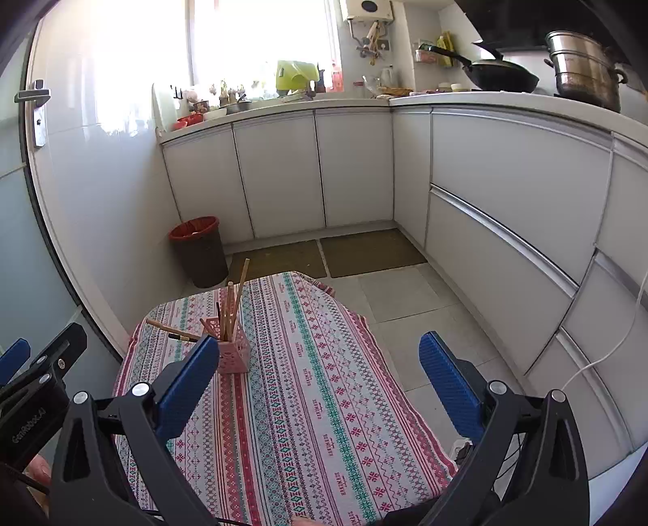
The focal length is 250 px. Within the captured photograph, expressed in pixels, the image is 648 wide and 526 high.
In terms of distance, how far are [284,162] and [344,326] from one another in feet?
3.057

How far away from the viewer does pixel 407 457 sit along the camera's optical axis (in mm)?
281

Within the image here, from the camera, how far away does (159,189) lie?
3.291 ft

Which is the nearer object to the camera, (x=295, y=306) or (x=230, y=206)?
(x=295, y=306)

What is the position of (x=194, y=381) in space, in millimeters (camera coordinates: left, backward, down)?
(50, -82, 45)

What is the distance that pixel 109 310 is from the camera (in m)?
0.480

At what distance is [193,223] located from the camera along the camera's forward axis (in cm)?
118.6

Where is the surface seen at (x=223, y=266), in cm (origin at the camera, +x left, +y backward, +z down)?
(49.0, -121.5, -0.7)

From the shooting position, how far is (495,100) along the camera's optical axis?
0.408 m

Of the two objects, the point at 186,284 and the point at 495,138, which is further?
the point at 186,284

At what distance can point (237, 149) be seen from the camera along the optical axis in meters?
1.085

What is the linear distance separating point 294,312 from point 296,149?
87.5 cm

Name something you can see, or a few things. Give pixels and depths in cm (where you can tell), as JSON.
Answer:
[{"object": "steel stockpot", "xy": [583, 69]}, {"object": "white cable", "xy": [593, 364]}, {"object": "chopsticks", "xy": [232, 308], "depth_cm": 40.2}, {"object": "pink holder", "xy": [235, 356], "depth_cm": 42.4}]

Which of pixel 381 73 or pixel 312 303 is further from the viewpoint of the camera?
pixel 381 73

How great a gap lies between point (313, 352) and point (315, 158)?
3.250 ft

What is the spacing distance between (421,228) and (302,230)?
644 mm

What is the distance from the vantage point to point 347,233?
144.9 centimetres

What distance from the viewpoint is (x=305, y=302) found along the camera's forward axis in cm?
62.3
